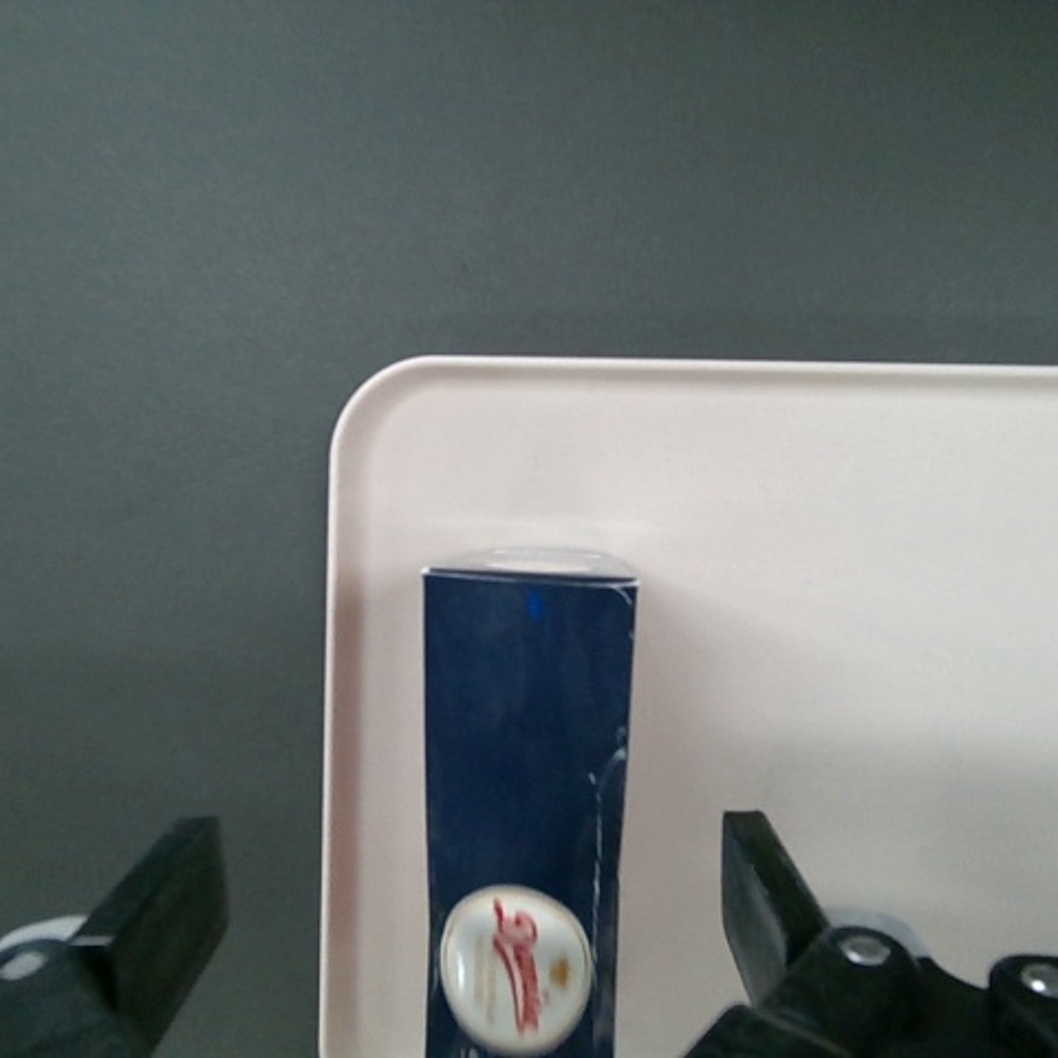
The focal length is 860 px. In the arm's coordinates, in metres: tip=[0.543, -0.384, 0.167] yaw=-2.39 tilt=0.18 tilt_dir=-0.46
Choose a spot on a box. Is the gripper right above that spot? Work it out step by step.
Box: pixel (527, 772)
Where the gripper would land: (490, 756)
Offset right in the image ≈ 0.010 m
Offset up in the image ≈ -0.004 m
Image right, in the arm's axes = (cos(yaw), sin(yaw)) = (cos(-2.39), sin(-2.39)) = (-0.731, -0.683)
Image up, in the arm's axes = (-sin(yaw), cos(yaw)) = (0.683, -0.731)
Move = offset right · image right + offset up · image up = 0.010 · (-0.731, -0.683) + (-0.004) · (0.683, -0.731) = (-0.010, -0.004) m
Goal = tip + move = (0.543, -0.384) + (-0.010, -0.004) = (0.533, -0.388) m
Distance to move = √((-0.010)² + (-0.004)²) = 0.011 m
Lined up (within 0.02 m)? 0.011 < 0.02, so yes
